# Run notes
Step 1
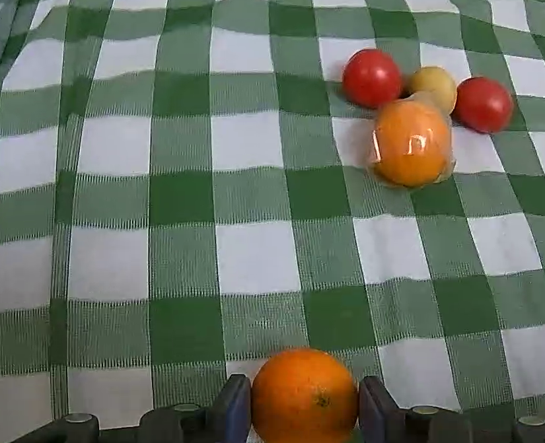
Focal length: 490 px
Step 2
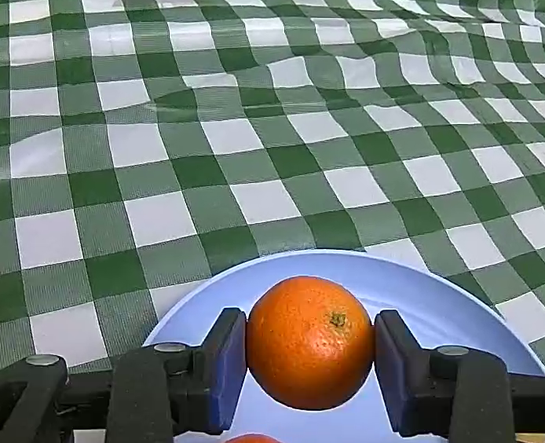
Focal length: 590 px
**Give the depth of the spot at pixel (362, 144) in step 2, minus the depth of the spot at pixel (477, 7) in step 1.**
9.2 cm

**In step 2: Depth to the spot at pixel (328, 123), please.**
39.8 cm

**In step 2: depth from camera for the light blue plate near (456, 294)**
28.4 cm

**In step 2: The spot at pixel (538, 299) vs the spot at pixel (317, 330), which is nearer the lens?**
The spot at pixel (317, 330)

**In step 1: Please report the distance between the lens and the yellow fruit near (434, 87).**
24.4 cm

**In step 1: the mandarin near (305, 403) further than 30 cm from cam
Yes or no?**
No

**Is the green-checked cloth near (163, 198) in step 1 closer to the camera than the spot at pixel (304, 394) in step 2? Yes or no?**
No

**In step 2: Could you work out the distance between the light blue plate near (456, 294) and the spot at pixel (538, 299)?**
8.5 cm

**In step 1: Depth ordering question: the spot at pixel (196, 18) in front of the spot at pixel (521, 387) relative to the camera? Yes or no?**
No

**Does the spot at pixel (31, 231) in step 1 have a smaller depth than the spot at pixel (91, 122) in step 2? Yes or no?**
Yes

